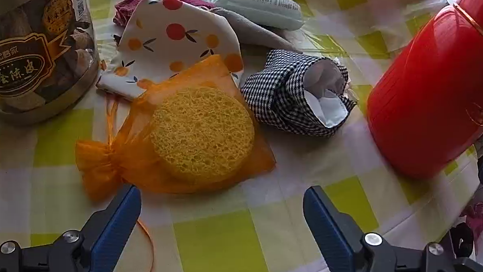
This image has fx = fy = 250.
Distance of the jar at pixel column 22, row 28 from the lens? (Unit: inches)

4.6

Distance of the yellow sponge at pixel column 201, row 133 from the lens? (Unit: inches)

7.0

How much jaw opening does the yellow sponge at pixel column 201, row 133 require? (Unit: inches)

2.9

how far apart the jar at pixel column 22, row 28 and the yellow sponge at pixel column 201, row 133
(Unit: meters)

0.152

